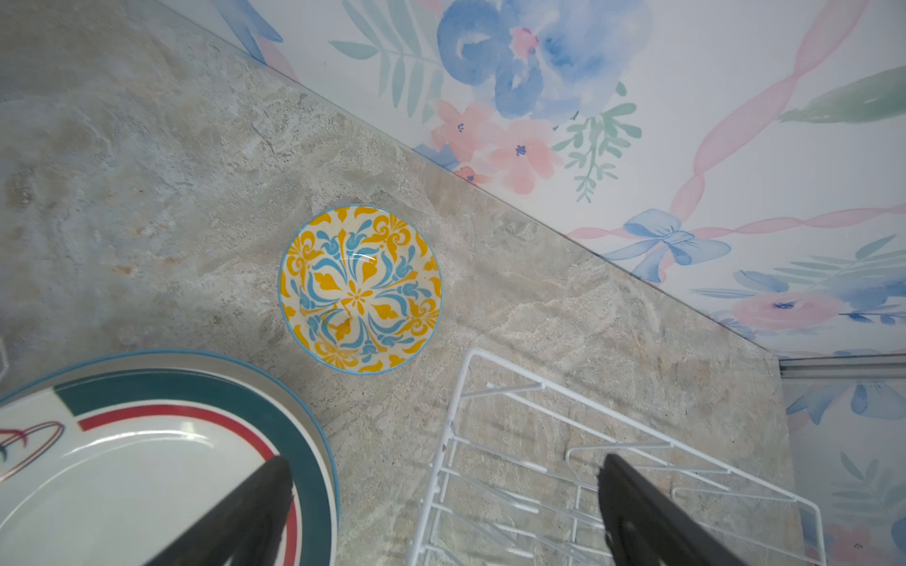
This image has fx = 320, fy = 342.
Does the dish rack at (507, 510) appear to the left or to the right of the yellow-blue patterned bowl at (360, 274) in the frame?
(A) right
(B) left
(A) right
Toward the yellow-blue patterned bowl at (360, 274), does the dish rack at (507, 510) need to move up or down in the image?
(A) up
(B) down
(A) up
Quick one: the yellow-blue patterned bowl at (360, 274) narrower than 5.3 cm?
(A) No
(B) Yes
(A) No
